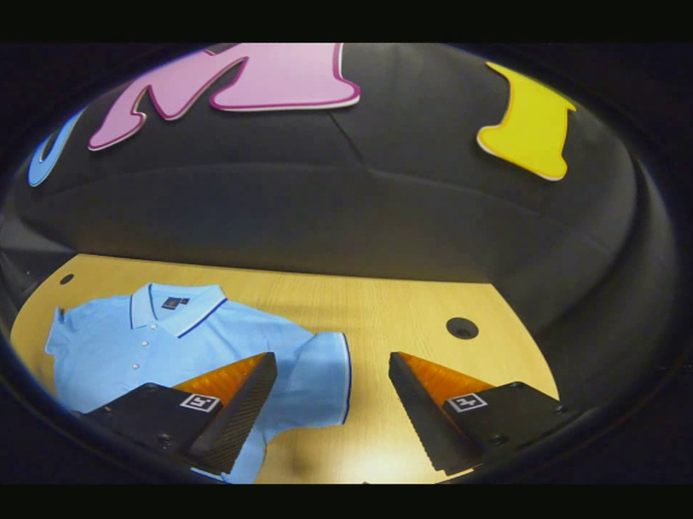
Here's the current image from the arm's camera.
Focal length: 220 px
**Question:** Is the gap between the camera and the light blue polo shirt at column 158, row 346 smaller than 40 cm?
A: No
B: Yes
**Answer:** B

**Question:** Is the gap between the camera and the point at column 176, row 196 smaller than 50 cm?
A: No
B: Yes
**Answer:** B

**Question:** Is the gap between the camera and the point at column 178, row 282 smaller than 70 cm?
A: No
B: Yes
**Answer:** B

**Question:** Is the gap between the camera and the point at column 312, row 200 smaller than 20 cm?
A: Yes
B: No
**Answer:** B

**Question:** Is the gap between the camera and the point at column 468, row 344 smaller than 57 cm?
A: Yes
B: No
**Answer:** A

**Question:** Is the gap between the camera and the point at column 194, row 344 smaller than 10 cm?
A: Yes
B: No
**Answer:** B

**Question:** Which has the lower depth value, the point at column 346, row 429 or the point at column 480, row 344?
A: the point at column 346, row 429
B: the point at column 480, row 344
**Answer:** A

